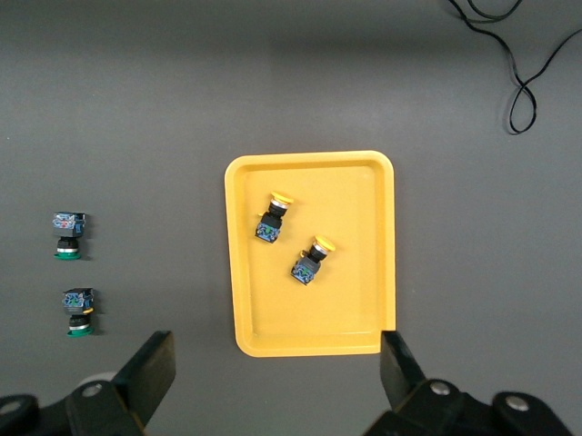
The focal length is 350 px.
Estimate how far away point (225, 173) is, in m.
0.584
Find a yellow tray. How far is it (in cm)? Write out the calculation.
Location: (342, 190)
Endpoints: (308, 154), (316, 354)
Span in the image = sqrt((316 - 308)**2 + (354 - 154)**2) = 200 px
True span ~ 33.1 cm
Distance = focal length * true span / span in the image = 350 * 33.1 / 200 = 57.9 cm
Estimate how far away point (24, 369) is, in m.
0.637
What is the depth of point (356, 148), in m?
0.572
